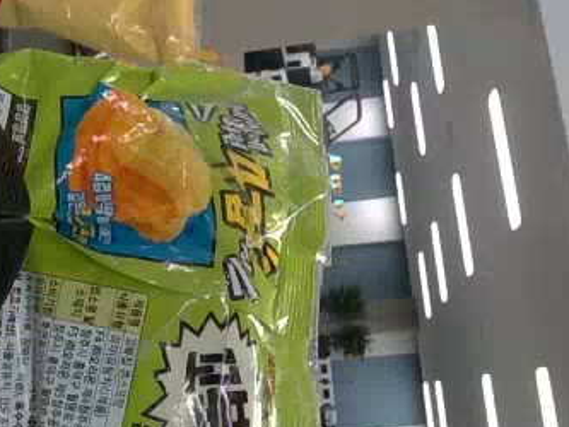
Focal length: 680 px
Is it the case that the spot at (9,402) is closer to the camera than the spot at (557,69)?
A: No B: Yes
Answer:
B
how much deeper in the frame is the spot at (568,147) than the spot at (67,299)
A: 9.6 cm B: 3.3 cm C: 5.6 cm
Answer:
A
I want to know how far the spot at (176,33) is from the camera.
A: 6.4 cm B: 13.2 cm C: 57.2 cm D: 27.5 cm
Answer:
D
